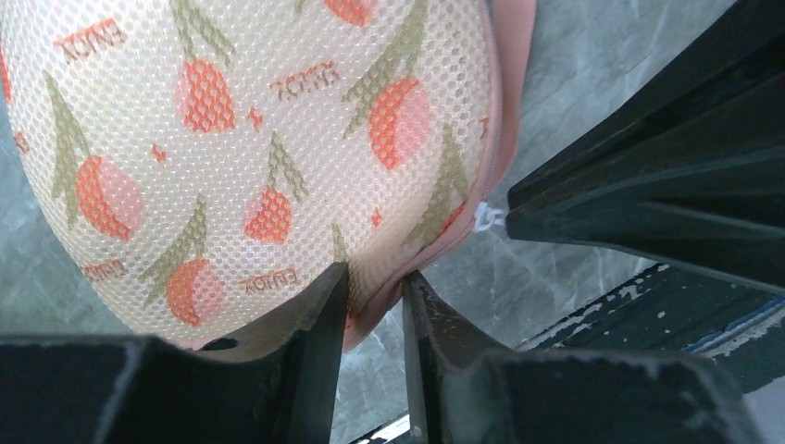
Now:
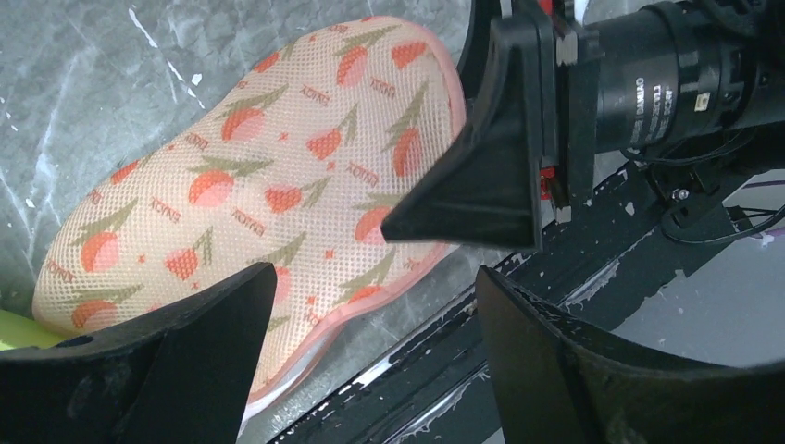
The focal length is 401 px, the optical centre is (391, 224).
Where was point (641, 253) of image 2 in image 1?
out of view
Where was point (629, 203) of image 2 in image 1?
out of view
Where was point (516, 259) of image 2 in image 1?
[626, 293]
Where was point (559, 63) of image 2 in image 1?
moved
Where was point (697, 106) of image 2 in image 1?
moved
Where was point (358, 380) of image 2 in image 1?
[379, 434]
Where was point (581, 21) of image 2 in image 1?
moved
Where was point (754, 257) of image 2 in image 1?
out of view
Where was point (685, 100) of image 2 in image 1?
moved
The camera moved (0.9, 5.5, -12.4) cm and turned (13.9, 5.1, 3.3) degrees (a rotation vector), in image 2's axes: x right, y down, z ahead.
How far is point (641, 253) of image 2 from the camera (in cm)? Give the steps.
Same point in image 1: out of view, so can't triangulate
Depth by eye ≈ 35.6 cm
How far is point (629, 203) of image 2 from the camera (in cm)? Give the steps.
Same point in image 1: out of view, so can't triangulate
Depth by eye ≈ 35.4 cm
